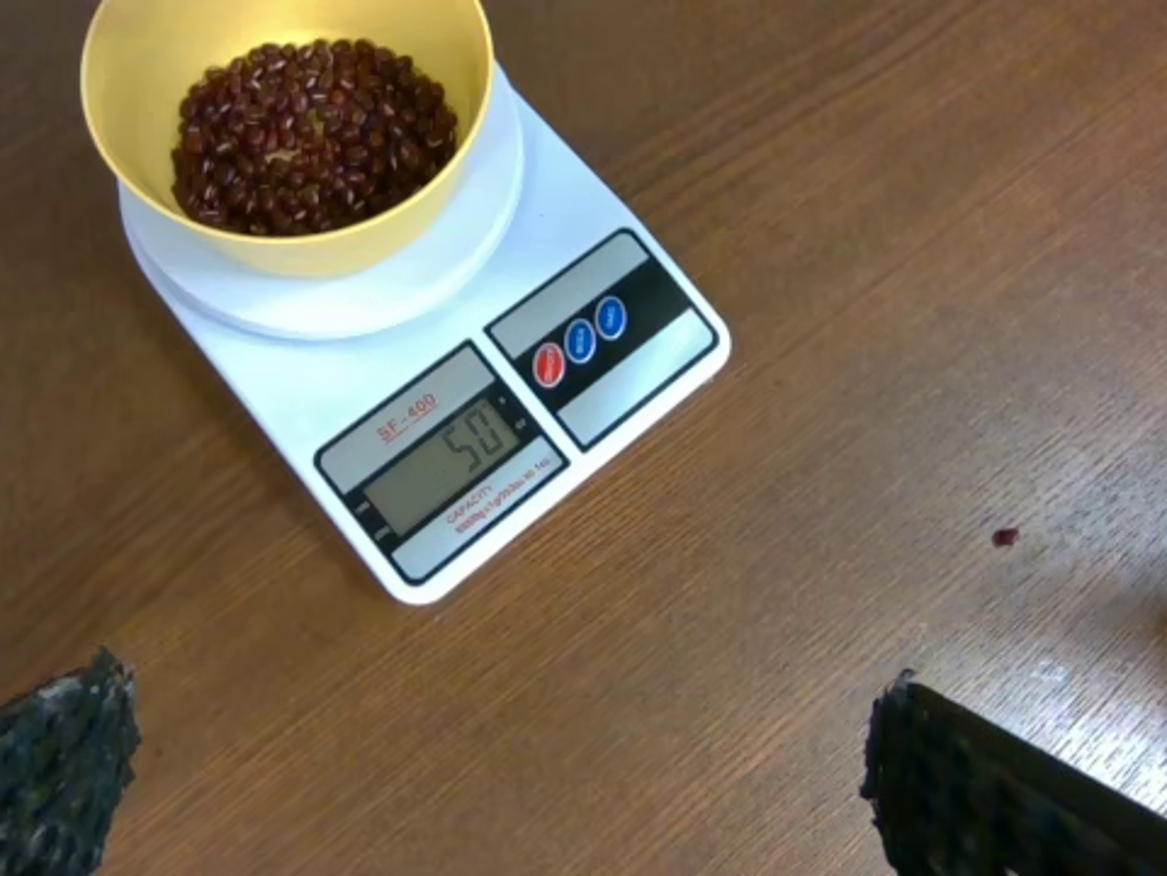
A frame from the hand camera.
how wide would u say the display @ (472, 441) is
My estimate is 0.8 in.
What depth would a depth sensor at the camera report for the display @ (472, 441)?
It's roughly 10.6 in from the lens.
Compute the real length of the display @ (472, 441).
About 2.0 in, I think.
distance camera the pale-yellow bowl
It's 9.8 in away.
Let me know the depth of the scale.
Its depth is about 10.7 in.
Now find how far the scale @ (450, 375) is from the display @ (472, 441).
They're about 0.9 in apart.
